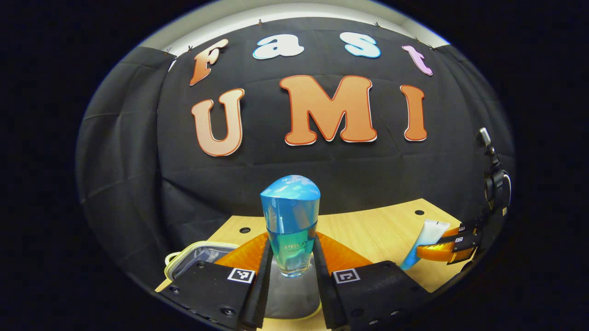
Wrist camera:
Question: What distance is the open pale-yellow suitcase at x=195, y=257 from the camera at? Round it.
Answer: Roughly 33 centimeters.

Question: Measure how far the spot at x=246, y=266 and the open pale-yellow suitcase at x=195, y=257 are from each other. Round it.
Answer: approx 49 centimeters

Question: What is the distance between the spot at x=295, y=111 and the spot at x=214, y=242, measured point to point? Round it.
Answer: approx 63 centimeters

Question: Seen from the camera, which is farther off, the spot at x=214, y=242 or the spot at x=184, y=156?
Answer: I'd go with the spot at x=184, y=156.

